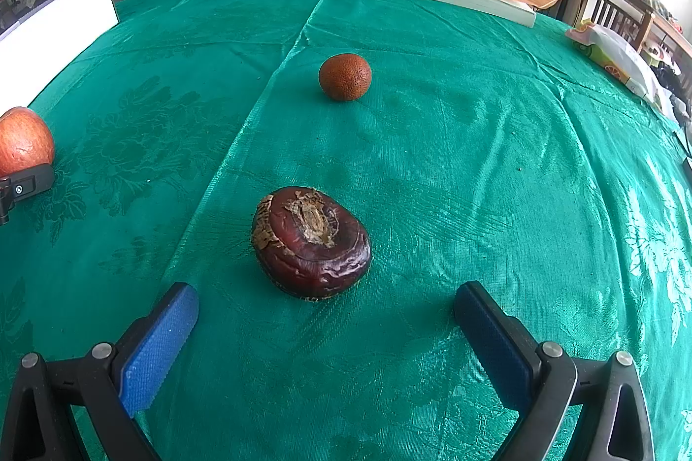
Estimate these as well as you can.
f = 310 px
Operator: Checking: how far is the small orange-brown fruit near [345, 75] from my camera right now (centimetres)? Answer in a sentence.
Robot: From the lens, the small orange-brown fruit near [345, 75] is about 17.3 centimetres away.
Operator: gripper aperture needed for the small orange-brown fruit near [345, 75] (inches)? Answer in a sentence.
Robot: The real width of the small orange-brown fruit near [345, 75] is roughly 1.3 inches.
